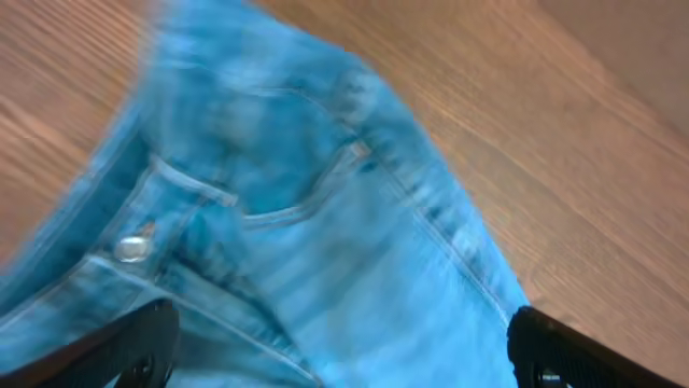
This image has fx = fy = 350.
How far sideways must you move the gripper to be aligned with the metal button near (132, 248) in centimetres? -> 14.2 cm to the left
Find the depth of the metal button near (132, 248). Report lengths in centimetres. -> 23.3 cm
